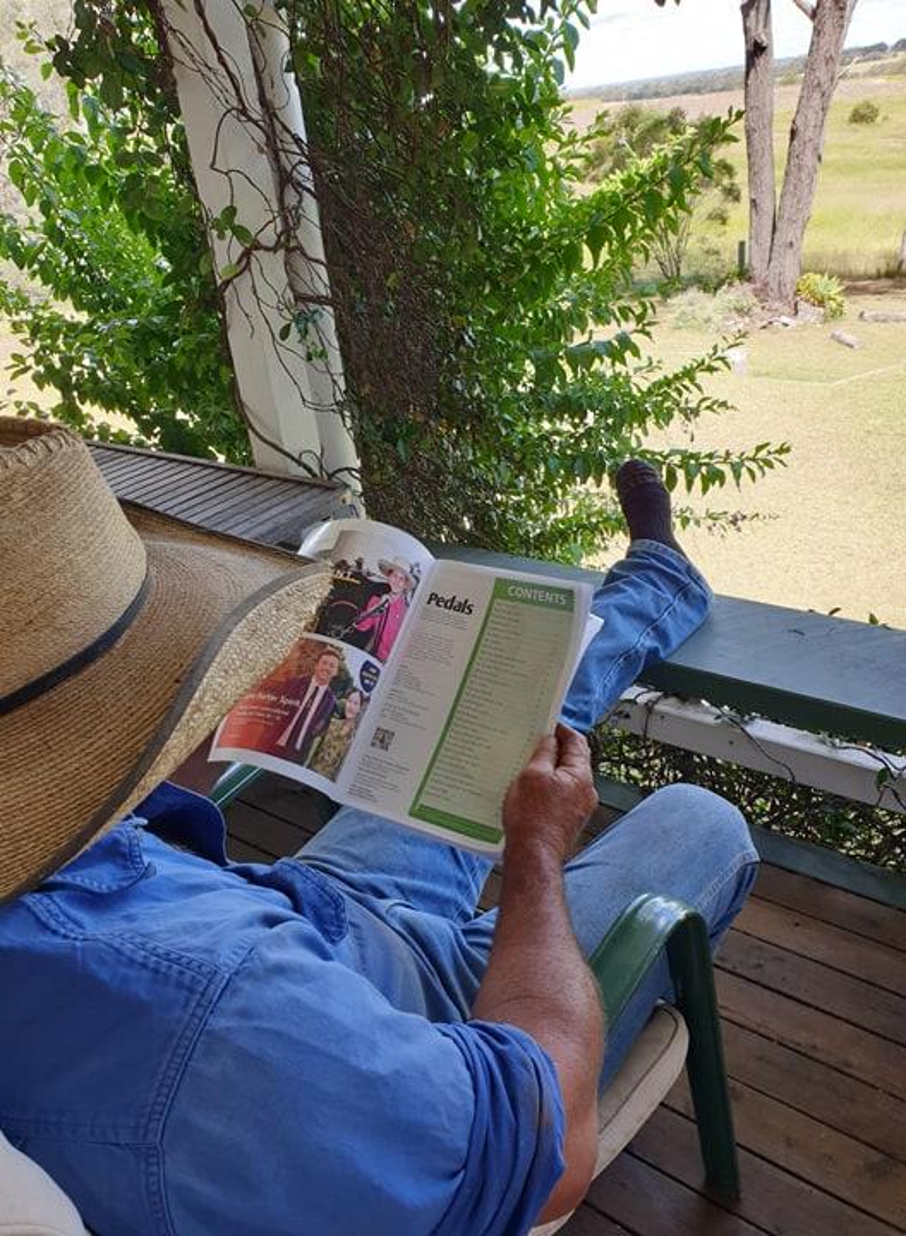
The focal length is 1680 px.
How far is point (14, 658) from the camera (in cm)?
128.8
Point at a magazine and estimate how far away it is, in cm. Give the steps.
Location: (416, 684)
Edge pixels: (213, 759), (594, 618)
Size in the image = sqrt((594 - 213)**2 + (759 - 618)**2) = 406 px
True size ~ 40.6 cm
Depth = focal length * true size / size in the image = 1680 * 40.6 / 406 = 168.0 cm
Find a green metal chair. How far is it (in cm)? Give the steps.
Location: (659, 1037)
Edge pixels: (237, 764), (736, 1161)
Size in the image = sqrt((736 - 237)**2 + (1161 - 764)**2) = 638 px
True size ~ 56.0 cm
Depth = focal length * true size / size in the image = 1680 * 56.0 / 638 = 147.5 cm
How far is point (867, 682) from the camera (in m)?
1.930
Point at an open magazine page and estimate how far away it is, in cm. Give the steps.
Location: (465, 699)
Edge pixels: (404, 823), (534, 575)
Size in the image = sqrt((534 - 404)**2 + (823 - 575)**2) = 280 px
True size ~ 27.5 cm
Depth = focal length * true size / size in the image = 1680 * 27.5 / 280 = 165.0 cm
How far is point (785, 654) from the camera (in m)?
2.021
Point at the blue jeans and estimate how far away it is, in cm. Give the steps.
Location: (603, 876)
Edge pixels: (392, 999), (706, 587)
Size in the image = sqrt((706 - 392)**2 + (999 - 587)**2) = 518 px
True size ~ 51.7 cm
Depth = focal length * true size / size in the image = 1680 * 51.7 / 518 = 167.7 cm
